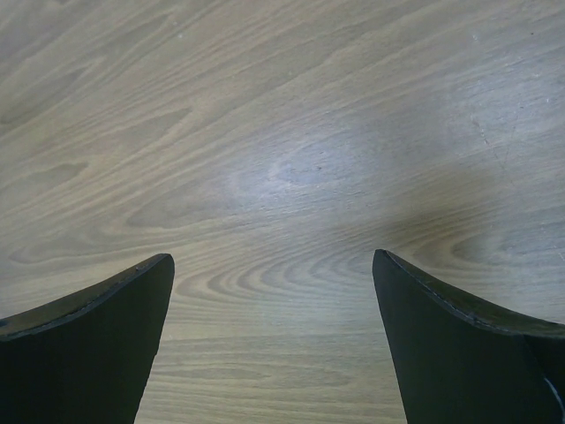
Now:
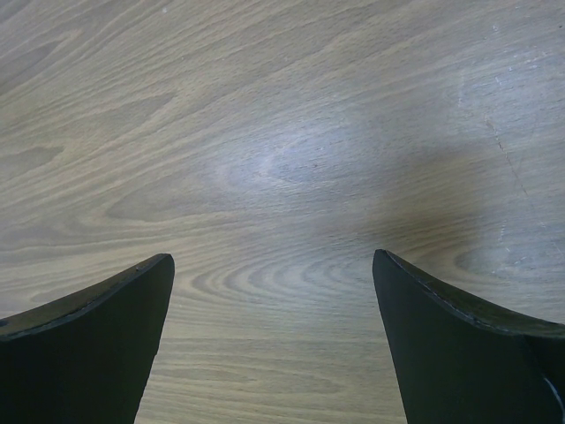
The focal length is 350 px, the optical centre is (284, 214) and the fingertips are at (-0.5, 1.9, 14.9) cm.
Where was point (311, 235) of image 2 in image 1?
[318, 233]
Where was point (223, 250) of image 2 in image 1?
[237, 251]
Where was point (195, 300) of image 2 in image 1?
[211, 301]
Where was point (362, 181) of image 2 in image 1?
[362, 180]
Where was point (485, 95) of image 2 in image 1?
[470, 97]
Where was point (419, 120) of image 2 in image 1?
[412, 122]
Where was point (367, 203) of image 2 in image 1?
[368, 200]
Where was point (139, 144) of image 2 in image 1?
[158, 156]
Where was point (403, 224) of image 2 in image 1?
[403, 218]
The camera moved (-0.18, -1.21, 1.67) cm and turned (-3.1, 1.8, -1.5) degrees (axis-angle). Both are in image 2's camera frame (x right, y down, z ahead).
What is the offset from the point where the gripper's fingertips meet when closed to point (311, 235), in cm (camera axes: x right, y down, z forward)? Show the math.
Match in image 1: (318, 233)
Lens distortion: small
With the camera's turn undone = (318, 233) rotated by (3.1, -1.8, 1.5) degrees = (307, 215)
Shift in y = 215 − 235 = -20 px
Pixels from centre = 215 − 214 = 1 px
Depth = (focal length × move down − pixels from centre × move ahead) / shift = (350 × (-1.21) − 1 × 1.67) / (-20) = (-423.5 − 1.67) / (-20) = -425.17 / (-20) = 21.3 cm
Right of the camera = (x − centre x) × depth / focal length = (311 − 284) × 21.3 / 350 = 1.6 cm
Down from the camera = (y − centre y) × depth / focal length = (235 − 214) × 21.3 / 350 = 1.3 cm
From the fingertips = (right, down, depth) − fingertips = (1.6, 1.3, 21.3) − (-0.5, 1.9, 14.9) = (2.1, -0.6, 6.4) cm
Would the fingertips close on that exact spot? no
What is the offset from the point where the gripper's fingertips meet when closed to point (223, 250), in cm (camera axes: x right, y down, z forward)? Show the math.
Match in image 1: (237, 251)
Lens distortion: small
With the camera's turn undone = (237, 251) rotated by (3.1, -1.8, 1.5) degrees = (225, 231)
Shift in y = 231 − 250 = -19 px
Pixels from centre = 231 − 214 = 17 px
Depth = (focal length × move down − pixels from centre × move ahead) / shift = (350 × (-1.21) − 17 × 1.67) / (-19) = (-423.5 − 28.39) / (-19) = -451.89 / (-19) = 23.8 cm
Right of the camera = (x − centre x) × depth / focal length = (223 − 284) × 23.8 / 350 = -4.1 cm
Down from the camera = (y − centre y) × depth / focal length = (250 − 214) × 23.8 / 350 = 2.4 cm
From the fingertips = (right, down, depth) − fingertips = (-4.1, 2.4, 23.8) − (-0.5, 1.9, 14.9) = (-3.6, 0.5, 8.9) cm
Would the fingertips close on that exact spot? no
